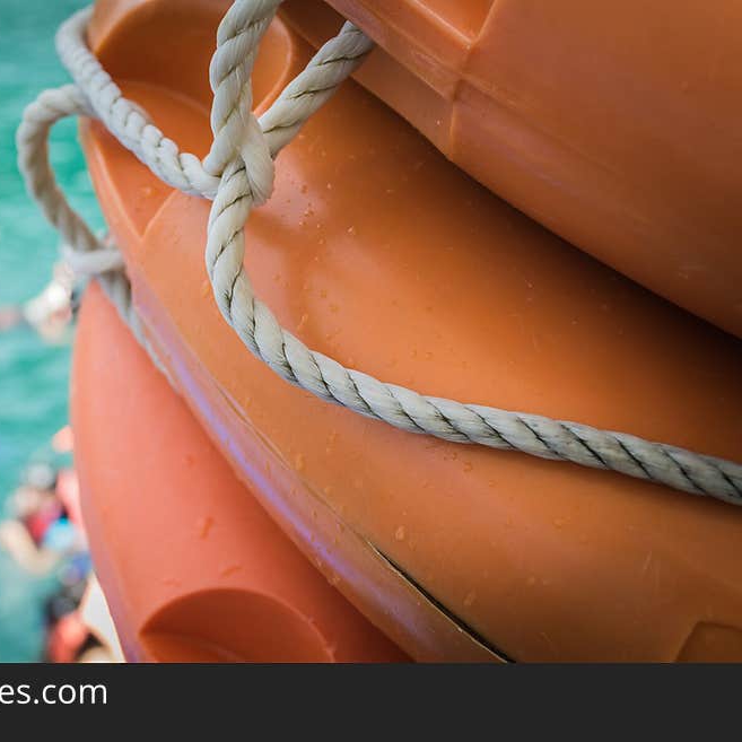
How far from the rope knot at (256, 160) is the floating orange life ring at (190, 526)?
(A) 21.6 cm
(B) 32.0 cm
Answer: (B)
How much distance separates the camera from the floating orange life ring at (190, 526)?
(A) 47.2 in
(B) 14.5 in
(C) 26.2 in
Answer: (A)
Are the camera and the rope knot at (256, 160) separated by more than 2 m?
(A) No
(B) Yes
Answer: (A)
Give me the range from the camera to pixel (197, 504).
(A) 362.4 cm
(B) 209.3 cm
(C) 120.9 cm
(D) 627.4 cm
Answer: (C)
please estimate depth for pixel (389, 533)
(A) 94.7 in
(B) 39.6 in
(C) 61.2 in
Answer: (B)
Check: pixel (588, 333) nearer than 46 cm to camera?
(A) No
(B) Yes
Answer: (A)
